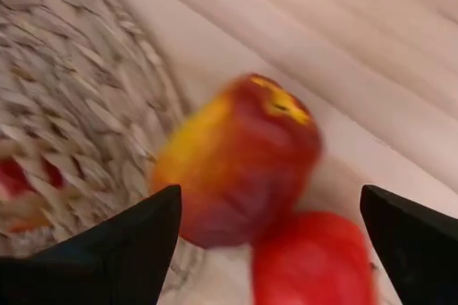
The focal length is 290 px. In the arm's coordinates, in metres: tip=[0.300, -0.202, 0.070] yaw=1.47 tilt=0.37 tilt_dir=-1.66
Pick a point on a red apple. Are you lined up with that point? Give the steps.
Red apple: pixel (316, 262)
Spot straight below the gripper: (289, 173)
Gap right in the image ≈ 0.016 m
Gap up in the image ≈ -0.045 m
Image right, in the arm's axes = (cos(yaw), sin(yaw)) = (cos(1.47), sin(1.47)) = (0.101, 0.995)
Image up, in the arm's axes = (-sin(yaw), cos(yaw)) = (-0.995, 0.101)
Move = gap right · image right + gap up · image up = 0.016 · (0.101, 0.995) + (-0.045) · (-0.995, 0.101) = (0.046, 0.011) m
Goal = tip + move = (0.300, -0.202) + (0.046, 0.011) = (0.346, -0.191) m
Distance to move = √(0.046² + 0.011²) = 0.047 m
Lined up (within 0.02 m)? 0.047 ≥ 0.02, so no
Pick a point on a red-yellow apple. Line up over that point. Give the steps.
Red-yellow apple: pixel (232, 162)
Spot straight below the gripper: (289, 173)
Gap right in the image ≈ -0.023 m
Gap up in the image ≈ 0.006 m
Image right, in the arm's axes = (cos(yaw), sin(yaw)) = (cos(1.47), sin(1.47)) = (0.101, 0.995)
Image up, in the arm's axes = (-sin(yaw), cos(yaw)) = (-0.995, 0.101)
Move = gap right · image right + gap up · image up = -0.023 · (0.101, 0.995) + 0.006 · (-0.995, 0.101) = (-0.008, -0.022) m
Goal = tip + move = (0.300, -0.202) + (-0.008, -0.022) = (0.292, -0.224) m
Distance to move = √((-0.008)² + (-0.022)²) = 0.023 m
Already lined up (within 0.02 m)? 0.023 ≥ 0.02, so no
